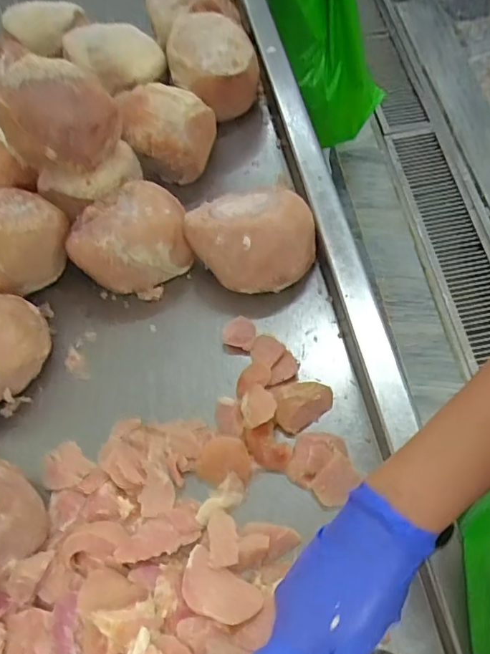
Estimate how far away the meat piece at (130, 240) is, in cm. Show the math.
Edge pixels: (90, 277), (179, 201)
Actual size: about 14.1 cm
Size in the image = sqrt((179 - 90)^2 + (277 - 201)^2) = 117 px
Focal length: about 530 px
Distance from the camera = focal length * actual size / size in the image = 530 * 14.1 / 117 = 63.9 cm
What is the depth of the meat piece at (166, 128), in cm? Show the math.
Edge pixels: (166, 85), (166, 182)
Actual size: about 13.0 cm
Size in the image = 182 - 85 = 97 px
Distance from the camera = focal length * actual size / size in the image = 530 * 13.0 / 97 = 71.0 cm
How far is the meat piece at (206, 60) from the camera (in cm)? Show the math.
Edge pixels: (219, 13), (220, 122)
Actual size: about 15.5 cm
Size in the image = sqrt((220 - 219)^2 + (122 - 13)^2) = 109 px
Distance from the camera = focal length * actual size / size in the image = 530 * 15.5 / 109 = 75.4 cm
